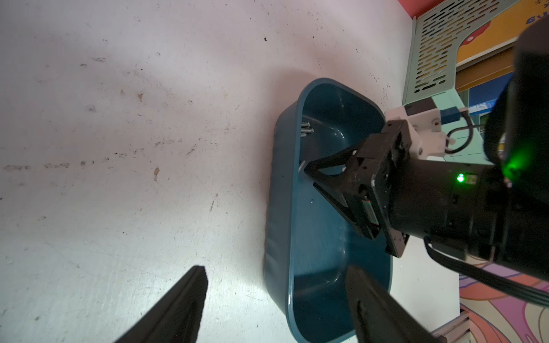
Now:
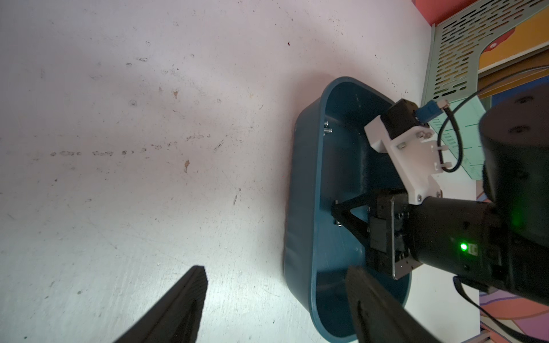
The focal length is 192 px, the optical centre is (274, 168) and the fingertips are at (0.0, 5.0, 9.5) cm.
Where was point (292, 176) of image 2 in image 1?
[271, 178]
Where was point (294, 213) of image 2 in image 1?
[273, 217]
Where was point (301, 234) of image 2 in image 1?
[279, 239]
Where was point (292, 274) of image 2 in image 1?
[271, 280]
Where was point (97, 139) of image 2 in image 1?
[49, 150]
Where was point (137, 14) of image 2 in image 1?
[90, 9]
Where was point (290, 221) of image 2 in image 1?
[269, 225]
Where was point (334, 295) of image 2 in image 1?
[319, 298]
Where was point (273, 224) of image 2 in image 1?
[253, 228]
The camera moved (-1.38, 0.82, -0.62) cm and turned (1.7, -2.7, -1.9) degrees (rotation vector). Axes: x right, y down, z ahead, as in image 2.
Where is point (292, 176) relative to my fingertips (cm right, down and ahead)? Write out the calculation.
In image 1: (271, 178)
Lens distortion: small
With the camera's turn undone = (271, 178) rotated by (-1.7, 2.7, 1.9) degrees = (280, 184)
Disparity in x = 280 - 292 = -12 px
Pixels from centre = 280 - 274 = 6 px
Depth = (focal length × move right - pixels from centre × move ahead) / disparity = (192 × (-1.38) - 6 × (-0.62)) / (-12) = (-264.96 - (-3.72)) / (-12) = -261.24 / (-12) = 21.8 cm
Right of the camera = (x - centre x) × depth / focal length = (292 - 274) × 21.8 / 192 = 2.0 cm
Down from the camera = (y - centre y) × depth / focal length = (176 - 168) × 21.8 / 192 = 0.9 cm
From the fingertips = (right, down, depth) - fingertips = (2.0, 0.9, 21.8) - (0.0, 5.0, 9.5) = (2.0, -4.1, 12.3) cm
If I closed now, would that point be between the fingertips? no
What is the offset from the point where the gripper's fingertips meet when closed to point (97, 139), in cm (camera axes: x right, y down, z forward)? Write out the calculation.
In image 1: (49, 150)
Lens distortion: small
With the camera's turn undone = (49, 150) rotated by (-1.7, 2.7, 1.9) degrees = (71, 150)
Disparity in x = 71 - 97 = -26 px
Pixels from centre = 71 - 274 = -203 px
Depth = (focal length × move right - pixels from centre × move ahead) / disparity = (192 × (-1.38) - (-203) × (-0.62)) / (-26) = (-264.96 - 125.86) / (-26) = -390.82 / (-26) = 15.0 cm
Right of the camera ≈ -13.9 cm
Down from the camera ≈ -2.1 cm
From the fingertips = (right, down, depth) - fingertips = (-13.9, -2.1, 15.0) - (0.0, 5.0, 9.5) = (-13.9, -7.1, 5.5) cm
If I closed now, would that point be between the fingertips? no
